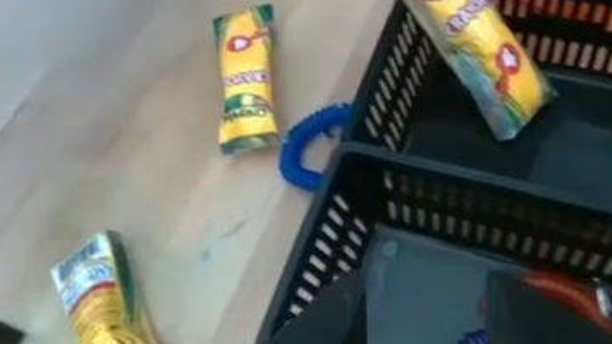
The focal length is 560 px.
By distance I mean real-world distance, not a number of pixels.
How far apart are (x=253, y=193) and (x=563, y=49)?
0.175 meters

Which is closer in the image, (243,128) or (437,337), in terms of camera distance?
(437,337)

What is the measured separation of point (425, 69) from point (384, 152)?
90 millimetres

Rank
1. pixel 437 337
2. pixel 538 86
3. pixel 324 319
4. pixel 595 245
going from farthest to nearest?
pixel 538 86 → pixel 437 337 → pixel 595 245 → pixel 324 319

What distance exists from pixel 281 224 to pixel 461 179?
0.347 feet

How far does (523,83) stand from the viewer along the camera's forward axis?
0.252m

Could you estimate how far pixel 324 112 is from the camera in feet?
0.992

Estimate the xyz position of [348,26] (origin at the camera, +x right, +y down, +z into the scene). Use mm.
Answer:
(26, -87, 336)

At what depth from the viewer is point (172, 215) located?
0.303 metres

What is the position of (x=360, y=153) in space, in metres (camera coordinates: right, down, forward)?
(0.022, -0.007, 0.226)

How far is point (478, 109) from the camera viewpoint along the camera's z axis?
28.5cm

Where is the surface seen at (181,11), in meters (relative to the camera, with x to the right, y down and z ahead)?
(-0.079, -0.104, 0.375)

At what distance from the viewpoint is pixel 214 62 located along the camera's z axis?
34.8 cm

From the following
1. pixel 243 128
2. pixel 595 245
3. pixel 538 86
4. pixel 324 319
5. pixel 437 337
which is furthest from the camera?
pixel 243 128

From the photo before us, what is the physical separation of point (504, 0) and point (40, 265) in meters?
0.274

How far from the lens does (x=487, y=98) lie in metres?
0.259

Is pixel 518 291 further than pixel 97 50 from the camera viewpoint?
No

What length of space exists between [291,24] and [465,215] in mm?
176

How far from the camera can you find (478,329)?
0.757ft

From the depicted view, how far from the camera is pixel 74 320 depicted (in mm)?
261

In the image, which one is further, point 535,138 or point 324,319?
point 535,138

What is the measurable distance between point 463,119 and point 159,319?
18.2 cm

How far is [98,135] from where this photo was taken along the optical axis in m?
0.342
